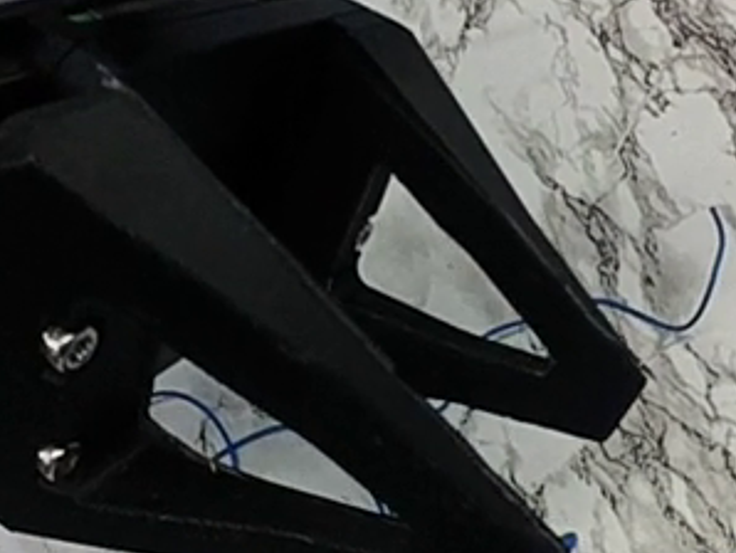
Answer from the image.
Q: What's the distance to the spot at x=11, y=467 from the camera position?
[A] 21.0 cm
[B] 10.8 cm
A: [B]
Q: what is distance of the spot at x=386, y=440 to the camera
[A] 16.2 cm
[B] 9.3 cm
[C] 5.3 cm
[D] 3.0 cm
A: [B]
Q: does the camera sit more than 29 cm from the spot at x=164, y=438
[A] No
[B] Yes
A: [A]
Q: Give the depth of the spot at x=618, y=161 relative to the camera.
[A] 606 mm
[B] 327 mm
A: [B]
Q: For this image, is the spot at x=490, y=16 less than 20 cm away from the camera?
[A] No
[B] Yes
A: [A]
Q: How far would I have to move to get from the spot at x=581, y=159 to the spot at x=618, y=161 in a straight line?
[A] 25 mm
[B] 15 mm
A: [B]
